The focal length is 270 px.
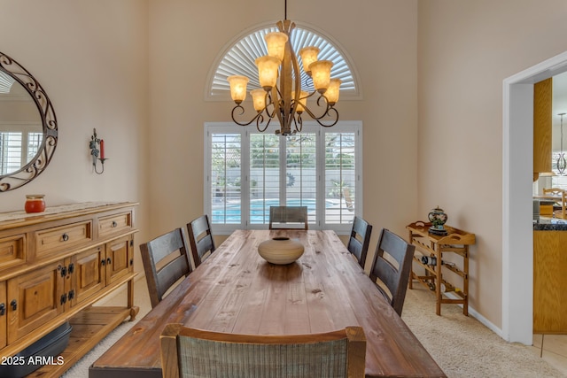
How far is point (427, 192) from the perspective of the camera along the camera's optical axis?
11.1ft

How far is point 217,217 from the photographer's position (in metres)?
3.67

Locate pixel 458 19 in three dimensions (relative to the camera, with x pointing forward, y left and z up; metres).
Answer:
(2.79, -1.79, 1.74)

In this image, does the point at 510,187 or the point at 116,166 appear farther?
the point at 116,166

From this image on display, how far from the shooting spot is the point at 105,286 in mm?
2193

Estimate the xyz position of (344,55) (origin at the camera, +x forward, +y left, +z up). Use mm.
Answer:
(3604, -801, 1766)

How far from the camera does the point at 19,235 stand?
1491mm

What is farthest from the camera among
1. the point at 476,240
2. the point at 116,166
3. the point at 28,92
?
the point at 116,166

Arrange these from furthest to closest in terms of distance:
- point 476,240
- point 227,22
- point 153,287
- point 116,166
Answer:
point 227,22
point 116,166
point 476,240
point 153,287

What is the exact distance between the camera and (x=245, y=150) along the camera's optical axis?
143 inches

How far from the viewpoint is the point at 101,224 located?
2.13 m

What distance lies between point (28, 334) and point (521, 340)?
3410 millimetres

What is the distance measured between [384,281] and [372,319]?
496 millimetres

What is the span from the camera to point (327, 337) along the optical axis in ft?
1.80

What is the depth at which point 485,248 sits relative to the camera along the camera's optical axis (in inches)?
95.3

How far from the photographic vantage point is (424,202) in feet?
11.3

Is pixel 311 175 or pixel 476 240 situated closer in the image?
pixel 476 240

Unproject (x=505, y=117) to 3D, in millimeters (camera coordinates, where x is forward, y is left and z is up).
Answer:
(2188, -1779, 575)

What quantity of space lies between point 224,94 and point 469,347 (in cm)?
370

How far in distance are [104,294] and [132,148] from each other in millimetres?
1854

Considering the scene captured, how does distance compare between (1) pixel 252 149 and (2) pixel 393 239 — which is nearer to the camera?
(2) pixel 393 239

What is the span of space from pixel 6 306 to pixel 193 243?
0.98 metres

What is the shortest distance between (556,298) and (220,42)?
4451 mm
